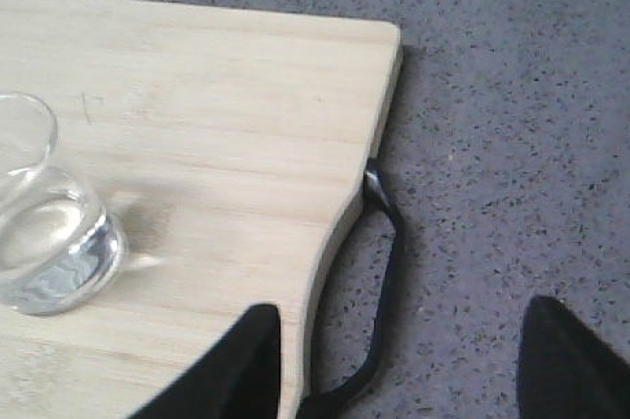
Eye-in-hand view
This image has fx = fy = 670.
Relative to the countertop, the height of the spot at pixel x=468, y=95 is zero inches.
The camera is nine inches above the countertop.
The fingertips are four inches off the countertop.
